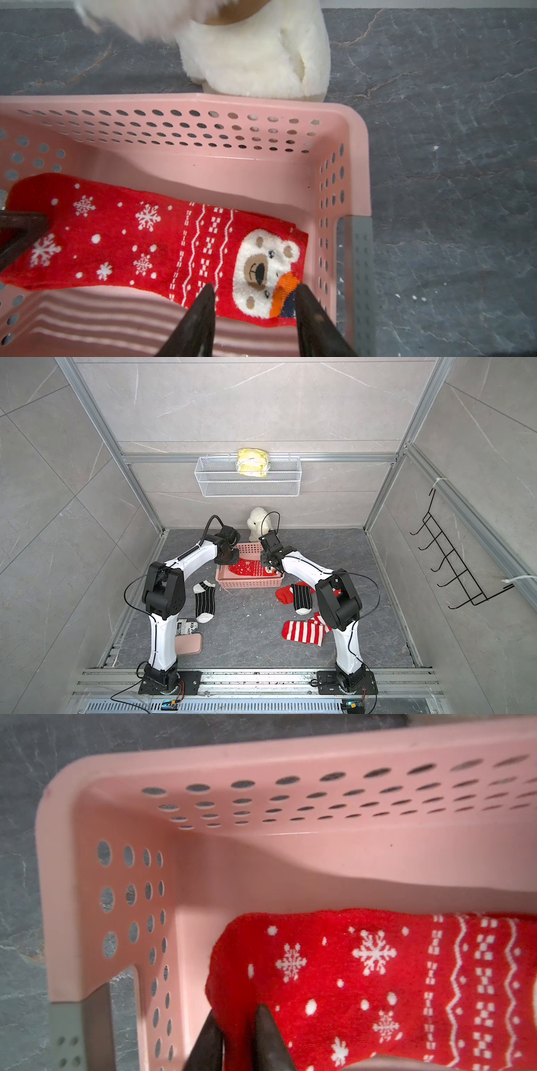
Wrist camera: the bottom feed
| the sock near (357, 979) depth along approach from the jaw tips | 3 cm |
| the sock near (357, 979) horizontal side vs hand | right |
